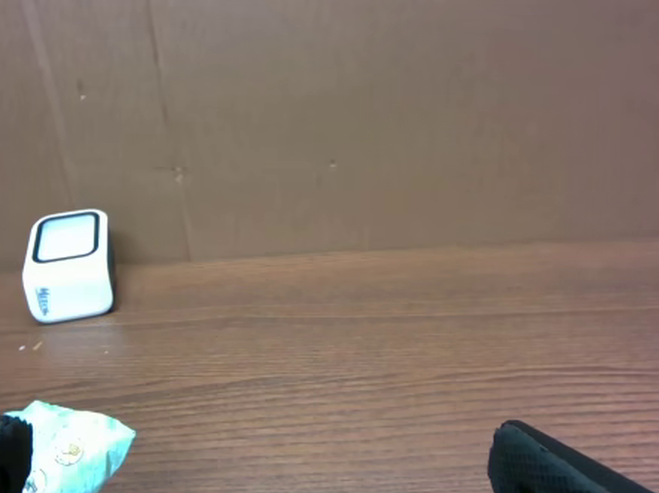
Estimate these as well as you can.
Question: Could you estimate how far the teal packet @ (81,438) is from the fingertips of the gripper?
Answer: ~14 centimeters

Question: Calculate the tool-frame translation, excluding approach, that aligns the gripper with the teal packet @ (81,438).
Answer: 8 centimeters left, 8 centimeters down

